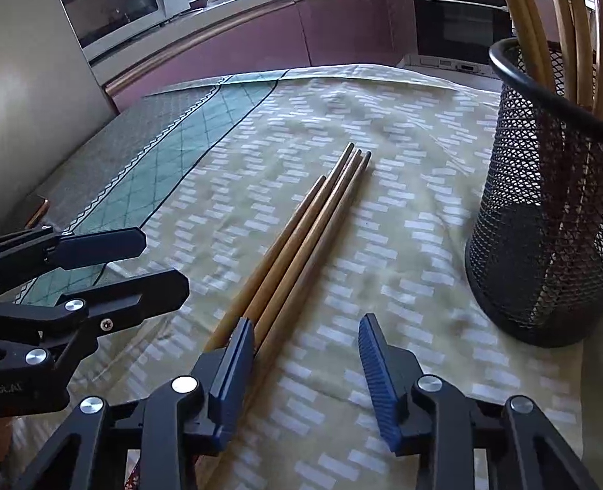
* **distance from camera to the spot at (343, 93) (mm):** 258
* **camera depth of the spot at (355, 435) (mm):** 101
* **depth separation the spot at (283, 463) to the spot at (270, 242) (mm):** 73
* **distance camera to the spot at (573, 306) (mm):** 82
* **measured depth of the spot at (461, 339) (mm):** 114
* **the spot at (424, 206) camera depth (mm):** 163
